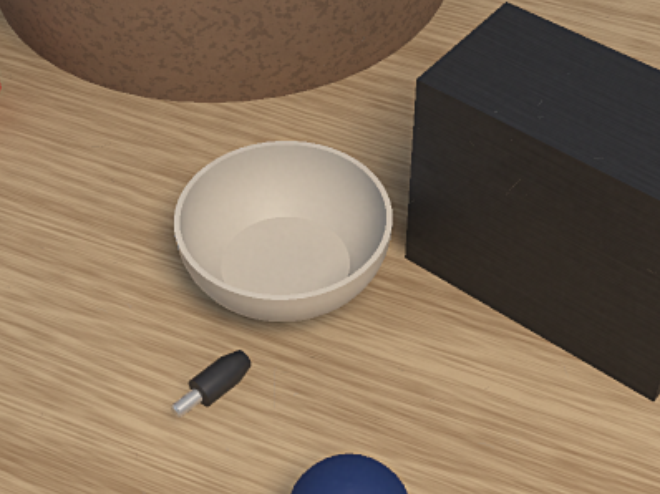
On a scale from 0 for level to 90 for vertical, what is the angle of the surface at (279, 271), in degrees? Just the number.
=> 0
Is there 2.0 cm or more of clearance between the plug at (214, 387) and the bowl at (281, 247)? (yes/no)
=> No
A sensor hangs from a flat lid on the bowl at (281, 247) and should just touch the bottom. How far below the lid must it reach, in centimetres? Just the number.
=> 2.7
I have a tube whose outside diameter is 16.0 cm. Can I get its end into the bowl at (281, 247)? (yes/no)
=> No
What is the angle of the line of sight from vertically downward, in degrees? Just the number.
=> 42
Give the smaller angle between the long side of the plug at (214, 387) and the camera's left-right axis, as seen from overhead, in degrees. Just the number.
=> 45
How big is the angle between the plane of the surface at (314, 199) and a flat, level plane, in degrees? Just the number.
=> 49
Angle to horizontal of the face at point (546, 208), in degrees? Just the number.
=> 90
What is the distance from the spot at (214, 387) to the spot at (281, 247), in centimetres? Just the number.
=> 7.4
